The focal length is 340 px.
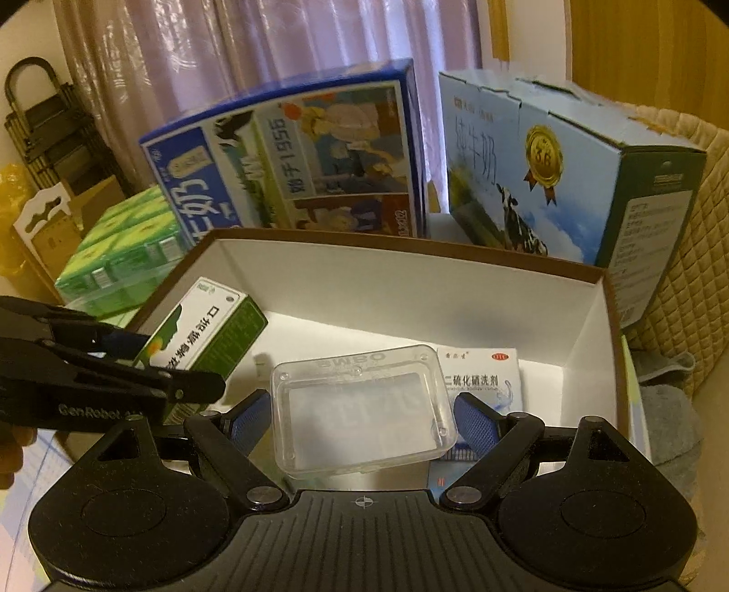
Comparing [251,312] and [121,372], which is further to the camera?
[251,312]

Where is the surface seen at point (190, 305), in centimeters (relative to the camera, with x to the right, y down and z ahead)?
(-11.4, -0.7, 20.6)

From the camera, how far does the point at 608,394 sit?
0.492 feet

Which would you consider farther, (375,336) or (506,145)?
(375,336)

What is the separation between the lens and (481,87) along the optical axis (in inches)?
9.66

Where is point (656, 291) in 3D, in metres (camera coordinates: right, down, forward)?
(0.279, -0.023, 0.234)

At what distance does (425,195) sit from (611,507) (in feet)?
0.994

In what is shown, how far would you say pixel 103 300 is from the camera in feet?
1.358

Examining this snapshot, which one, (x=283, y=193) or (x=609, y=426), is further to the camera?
(x=283, y=193)

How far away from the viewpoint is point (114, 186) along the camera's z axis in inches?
35.82

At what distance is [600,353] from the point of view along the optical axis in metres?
0.178

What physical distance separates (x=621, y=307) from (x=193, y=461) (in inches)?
12.52

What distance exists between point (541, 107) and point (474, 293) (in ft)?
0.496

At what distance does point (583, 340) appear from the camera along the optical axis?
0.219 meters

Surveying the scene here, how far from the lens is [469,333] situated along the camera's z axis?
0.283 meters

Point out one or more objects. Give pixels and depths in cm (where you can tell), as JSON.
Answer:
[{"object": "clear plastic case", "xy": [365, 410]}, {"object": "grey cloth", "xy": [670, 410]}, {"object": "beige quilted cover", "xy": [705, 262]}, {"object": "storage box", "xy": [410, 250], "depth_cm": 24.3}, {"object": "spray box", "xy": [205, 328], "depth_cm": 19.0}]

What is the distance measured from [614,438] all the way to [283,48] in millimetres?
1371

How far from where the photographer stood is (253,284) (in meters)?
0.351
